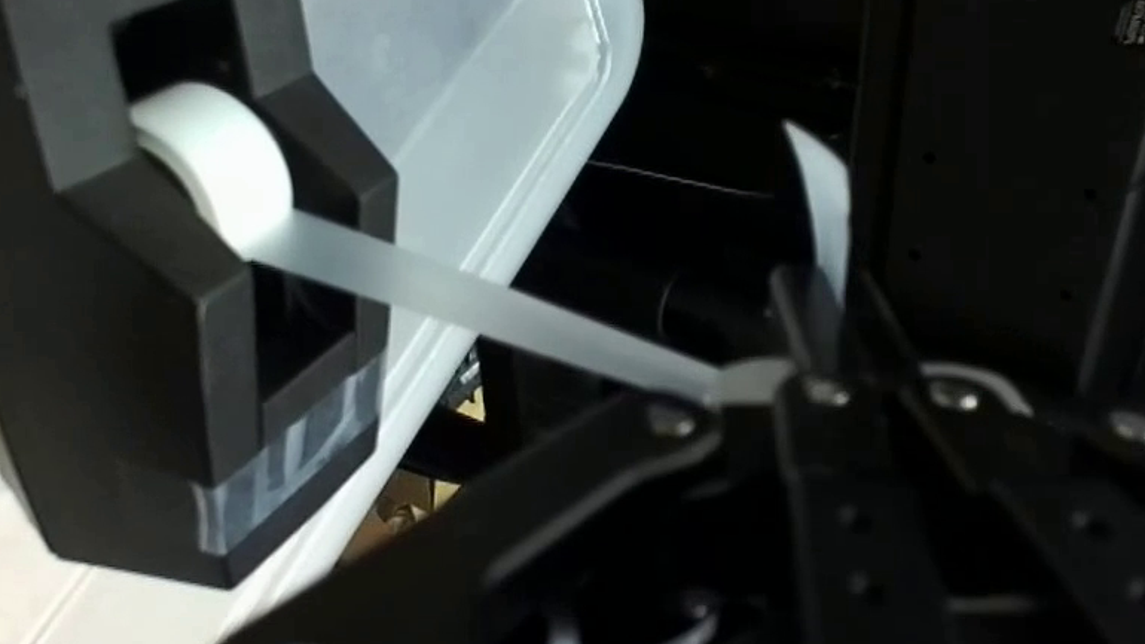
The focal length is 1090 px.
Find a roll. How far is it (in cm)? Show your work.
Position in the image: (205, 137)
Edges: (164, 91), (280, 225)
Apparent size = sqrt((280 - 164)**2 + (225 - 91)**2) = 177 px
True size ~ 3.3 cm
Depth = focal length * true size / apparent size = 1090 * 3.3 / 177 = 20.3 cm
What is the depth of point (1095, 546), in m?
0.093
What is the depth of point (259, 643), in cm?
8.6
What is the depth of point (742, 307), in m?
0.792
